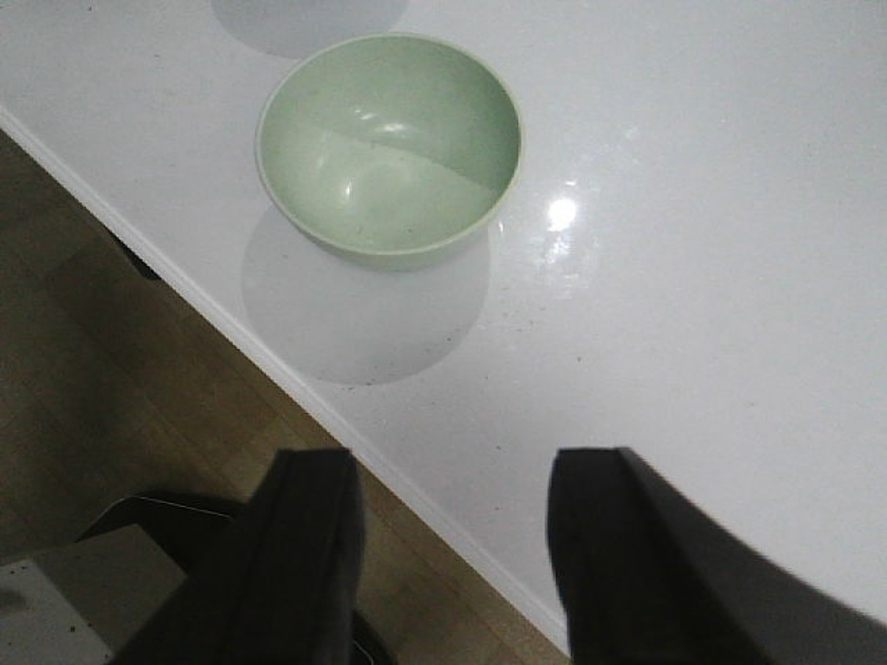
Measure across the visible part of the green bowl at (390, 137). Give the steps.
Real size ~ 13.0 cm
Opposite edges: (284, 80), (492, 210)
Apparent size = sqrt((492 - 284)**2 + (210 - 80)**2) = 245 px
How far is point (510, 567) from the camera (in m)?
0.33
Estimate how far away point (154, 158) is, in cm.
41.6
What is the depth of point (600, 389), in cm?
36.5
